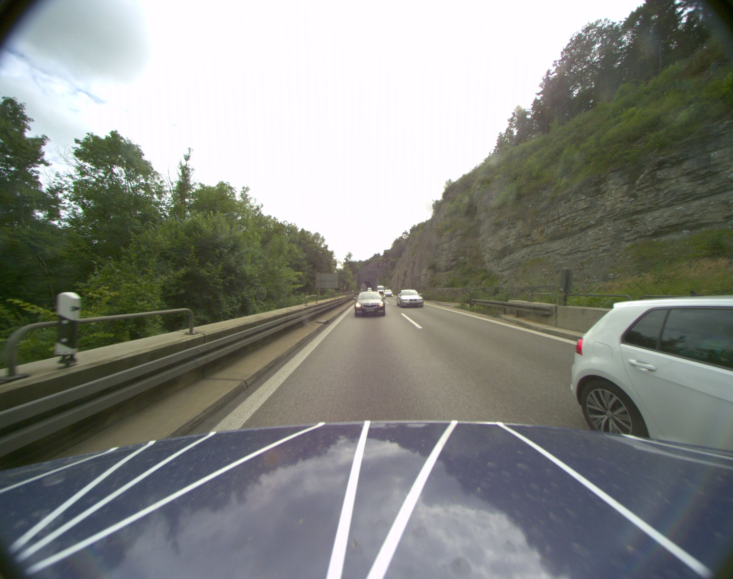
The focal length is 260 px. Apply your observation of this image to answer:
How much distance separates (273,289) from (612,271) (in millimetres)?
27328

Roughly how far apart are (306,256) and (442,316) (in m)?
33.2

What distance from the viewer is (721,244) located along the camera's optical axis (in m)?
15.1

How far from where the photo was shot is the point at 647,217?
64.3 ft

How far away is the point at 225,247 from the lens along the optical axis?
13476 millimetres

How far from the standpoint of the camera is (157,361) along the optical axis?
10.6ft

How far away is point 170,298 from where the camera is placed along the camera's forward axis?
38.4ft

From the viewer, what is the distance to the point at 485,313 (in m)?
14.7

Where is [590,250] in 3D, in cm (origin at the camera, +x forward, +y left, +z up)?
(2283, -1974, 368)

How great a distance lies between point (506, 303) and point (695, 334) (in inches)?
496

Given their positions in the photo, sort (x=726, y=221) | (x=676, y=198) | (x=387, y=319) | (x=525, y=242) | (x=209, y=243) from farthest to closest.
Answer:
(x=525, y=242) → (x=676, y=198) → (x=726, y=221) → (x=387, y=319) → (x=209, y=243)

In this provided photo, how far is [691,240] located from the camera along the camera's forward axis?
16656 mm

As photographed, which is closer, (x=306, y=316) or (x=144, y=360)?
(x=144, y=360)

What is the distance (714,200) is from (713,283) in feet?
59.2

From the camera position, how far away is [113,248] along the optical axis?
20.6 metres

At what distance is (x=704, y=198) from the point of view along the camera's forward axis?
57.1 ft

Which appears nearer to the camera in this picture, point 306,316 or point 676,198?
point 306,316

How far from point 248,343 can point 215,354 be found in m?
1.30

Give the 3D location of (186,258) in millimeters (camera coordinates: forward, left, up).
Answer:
(11809, 8336, 1536)

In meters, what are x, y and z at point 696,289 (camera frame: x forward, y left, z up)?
(7.22, -9.22, 0.07)

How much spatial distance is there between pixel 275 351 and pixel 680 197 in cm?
2828

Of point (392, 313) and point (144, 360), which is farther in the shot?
point (392, 313)

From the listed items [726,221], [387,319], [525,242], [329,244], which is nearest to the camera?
[387,319]
